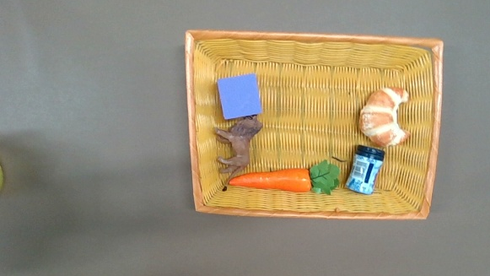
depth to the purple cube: 497 mm
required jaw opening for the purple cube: 62 mm
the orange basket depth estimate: 478 mm
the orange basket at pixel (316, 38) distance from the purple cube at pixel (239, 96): 142 mm
